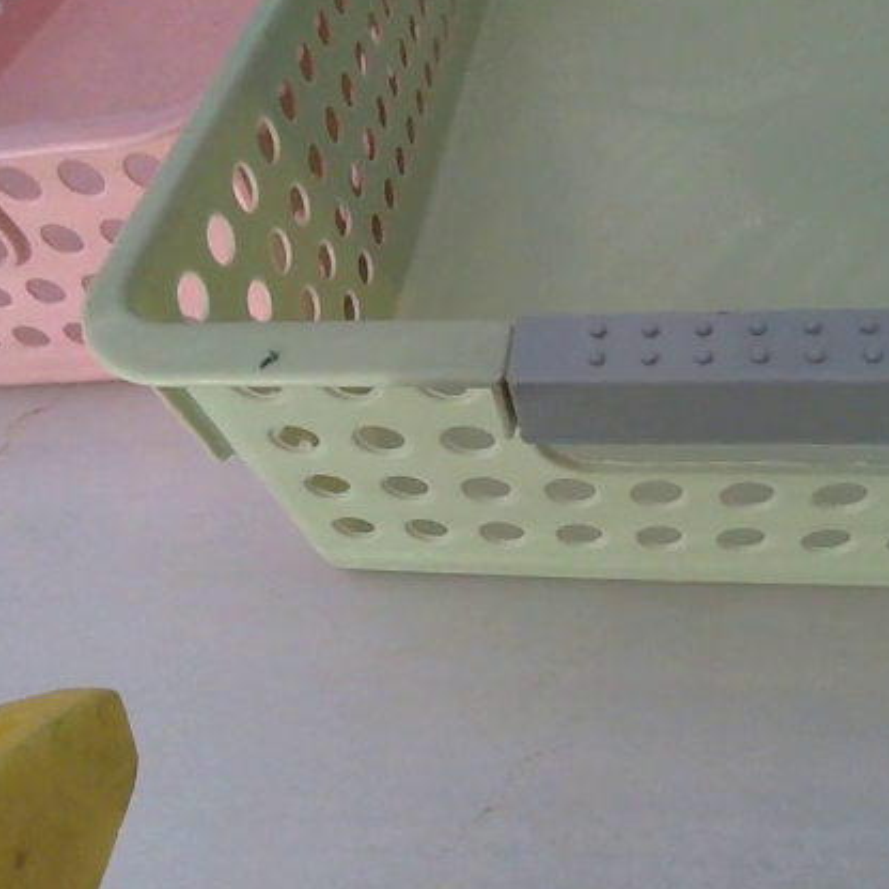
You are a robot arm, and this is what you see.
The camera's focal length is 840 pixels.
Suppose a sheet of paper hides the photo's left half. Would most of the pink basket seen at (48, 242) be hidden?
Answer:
yes
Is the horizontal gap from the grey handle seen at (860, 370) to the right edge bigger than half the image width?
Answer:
no
